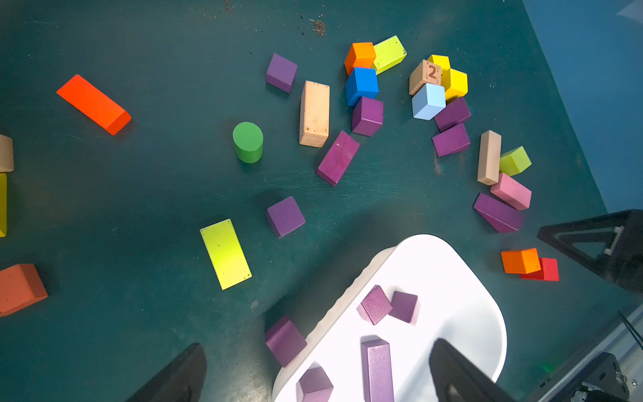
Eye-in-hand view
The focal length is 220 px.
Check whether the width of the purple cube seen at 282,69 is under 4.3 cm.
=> Yes.
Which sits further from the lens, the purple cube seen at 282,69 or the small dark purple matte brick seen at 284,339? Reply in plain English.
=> The purple cube.
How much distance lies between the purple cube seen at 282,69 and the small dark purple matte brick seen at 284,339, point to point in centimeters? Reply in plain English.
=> roughly 27.1 cm
